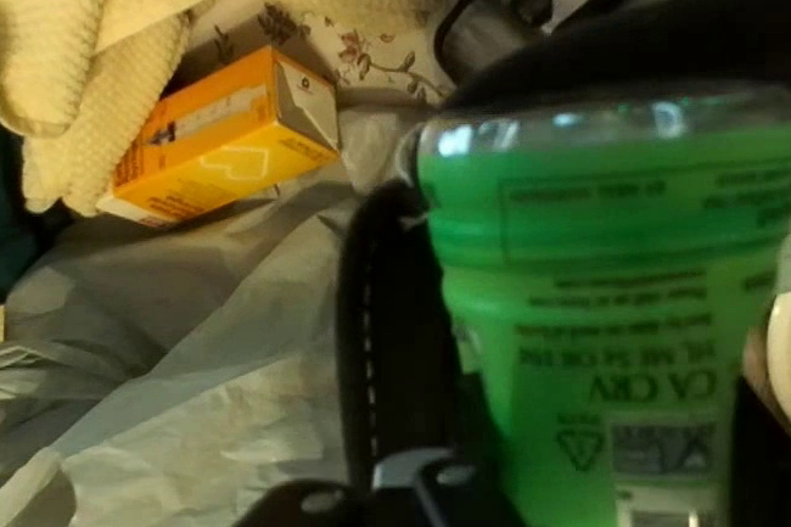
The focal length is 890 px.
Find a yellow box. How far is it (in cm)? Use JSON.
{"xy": [236, 134], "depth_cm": 41.7}
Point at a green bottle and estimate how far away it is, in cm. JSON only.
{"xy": [610, 203], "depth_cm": 12.5}
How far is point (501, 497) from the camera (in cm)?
12.1
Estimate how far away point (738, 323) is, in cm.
13.5
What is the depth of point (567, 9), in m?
0.400
